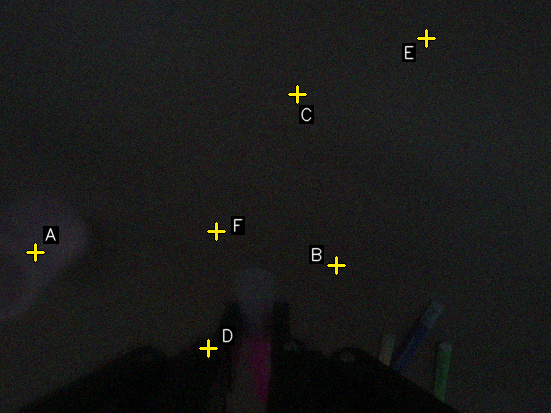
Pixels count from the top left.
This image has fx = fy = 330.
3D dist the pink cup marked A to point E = 41.5 centimetres
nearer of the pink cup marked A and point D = point D
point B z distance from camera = 40.3 centimetres
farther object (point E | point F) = point F
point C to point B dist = 20.2 centimetres
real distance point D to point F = 26.9 centimetres
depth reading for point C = 33.4 centimetres
